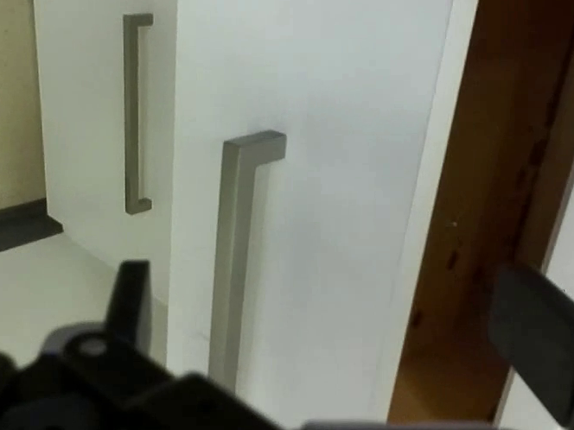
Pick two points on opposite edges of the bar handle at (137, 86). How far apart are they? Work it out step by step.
Physical size ≈ 24.6 cm
Endpoints: (137, 14), (137, 213)
Size in pixels = 213 − 14 = 199 px
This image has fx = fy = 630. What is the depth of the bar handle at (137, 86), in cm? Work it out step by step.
Distance from the camera = focal length × physical size ÷ size in pixels = 630 × 24.6 ÷ 199 = 77.9 cm
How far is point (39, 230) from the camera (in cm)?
99.8
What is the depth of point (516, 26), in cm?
44.1
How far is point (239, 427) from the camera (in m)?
0.09
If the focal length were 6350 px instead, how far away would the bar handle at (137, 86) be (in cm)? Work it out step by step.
Distance from the camera = focal length × physical size ÷ size in pixels = 6350 × 24.6 ÷ 199 = 785.0 cm
